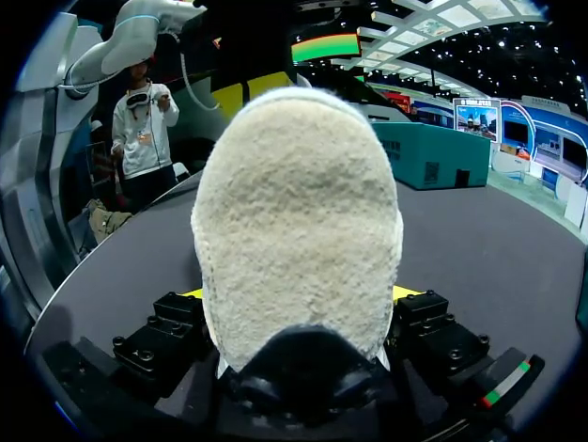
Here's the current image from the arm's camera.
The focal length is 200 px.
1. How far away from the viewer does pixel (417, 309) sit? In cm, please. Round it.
6 centimeters.
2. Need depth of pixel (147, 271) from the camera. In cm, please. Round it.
18 centimeters.
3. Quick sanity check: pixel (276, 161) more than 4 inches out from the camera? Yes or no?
No.
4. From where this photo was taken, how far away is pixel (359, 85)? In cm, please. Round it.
212 centimeters.
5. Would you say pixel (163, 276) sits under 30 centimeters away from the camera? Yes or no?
Yes.
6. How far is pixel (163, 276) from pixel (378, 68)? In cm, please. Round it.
698 centimeters.
